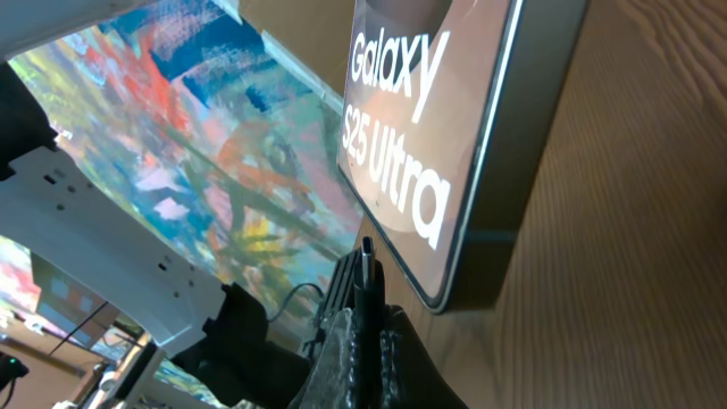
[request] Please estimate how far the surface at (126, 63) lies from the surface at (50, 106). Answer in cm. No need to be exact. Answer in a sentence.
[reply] The distance of the surface at (126, 63) from the surface at (50, 106) is about 38 centimeters.
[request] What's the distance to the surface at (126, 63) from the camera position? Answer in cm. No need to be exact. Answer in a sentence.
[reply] Looking through the camera, the surface at (126, 63) is about 91 centimeters away.
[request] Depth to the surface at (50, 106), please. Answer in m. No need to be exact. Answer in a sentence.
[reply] The estimated depth of the surface at (50, 106) from the camera is 1.08 meters.
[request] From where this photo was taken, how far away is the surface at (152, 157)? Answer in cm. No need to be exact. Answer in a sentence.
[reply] Seen from the camera, the surface at (152, 157) lies at a depth of 112 centimeters.
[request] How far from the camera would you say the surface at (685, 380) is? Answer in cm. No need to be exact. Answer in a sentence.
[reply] In this image, the depth of the surface at (685, 380) is roughly 19 centimeters.
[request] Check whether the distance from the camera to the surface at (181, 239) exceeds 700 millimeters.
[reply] yes
